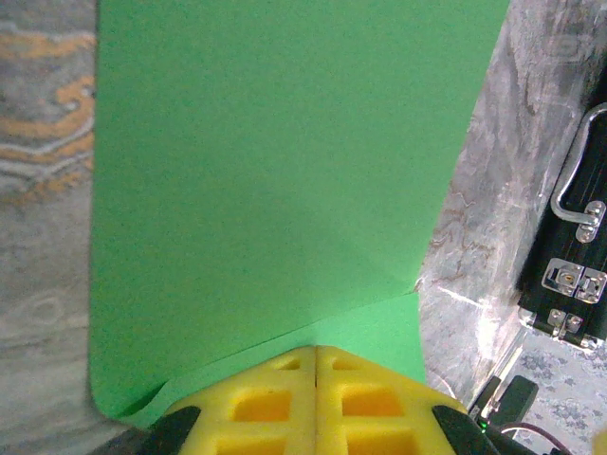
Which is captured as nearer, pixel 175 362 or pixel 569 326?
pixel 175 362

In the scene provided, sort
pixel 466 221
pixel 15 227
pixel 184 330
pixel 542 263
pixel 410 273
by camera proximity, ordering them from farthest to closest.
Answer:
pixel 542 263 → pixel 466 221 → pixel 410 273 → pixel 184 330 → pixel 15 227

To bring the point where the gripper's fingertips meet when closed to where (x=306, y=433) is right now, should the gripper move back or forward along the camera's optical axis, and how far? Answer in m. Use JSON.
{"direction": "back", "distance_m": 0.036}

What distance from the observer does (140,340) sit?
5.6 cm

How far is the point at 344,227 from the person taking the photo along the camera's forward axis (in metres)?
0.088

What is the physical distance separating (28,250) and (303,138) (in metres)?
0.045

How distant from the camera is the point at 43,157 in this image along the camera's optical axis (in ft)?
0.129

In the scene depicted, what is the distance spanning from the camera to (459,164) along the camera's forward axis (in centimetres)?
13.3

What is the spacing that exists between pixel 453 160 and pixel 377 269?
4.7 centimetres

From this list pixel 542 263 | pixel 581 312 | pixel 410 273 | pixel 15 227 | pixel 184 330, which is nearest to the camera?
pixel 15 227

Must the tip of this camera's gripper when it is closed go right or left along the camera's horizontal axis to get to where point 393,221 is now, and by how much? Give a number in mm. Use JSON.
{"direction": "right", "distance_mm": 23}

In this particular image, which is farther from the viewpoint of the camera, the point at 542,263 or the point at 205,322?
the point at 542,263

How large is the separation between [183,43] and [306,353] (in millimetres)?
67

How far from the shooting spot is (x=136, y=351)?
0.184 ft

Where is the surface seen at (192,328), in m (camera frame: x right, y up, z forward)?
(-0.020, -0.017, 0.063)

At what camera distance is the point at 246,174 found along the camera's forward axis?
61 millimetres

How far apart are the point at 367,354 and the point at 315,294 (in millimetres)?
33

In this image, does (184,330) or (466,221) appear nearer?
(184,330)

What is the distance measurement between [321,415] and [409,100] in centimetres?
7.2

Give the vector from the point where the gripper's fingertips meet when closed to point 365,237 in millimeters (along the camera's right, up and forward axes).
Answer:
(14, 33, 3)

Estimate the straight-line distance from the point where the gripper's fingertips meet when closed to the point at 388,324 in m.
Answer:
0.033

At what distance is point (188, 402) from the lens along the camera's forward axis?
0.066 metres

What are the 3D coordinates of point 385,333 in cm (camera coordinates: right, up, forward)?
(2.4, -3.2, 11.4)

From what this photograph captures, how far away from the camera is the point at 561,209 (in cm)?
31.4

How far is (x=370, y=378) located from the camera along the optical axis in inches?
2.88

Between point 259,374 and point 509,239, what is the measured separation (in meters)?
0.227

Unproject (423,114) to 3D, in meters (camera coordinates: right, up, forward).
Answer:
(0.030, 0.030, 0.098)
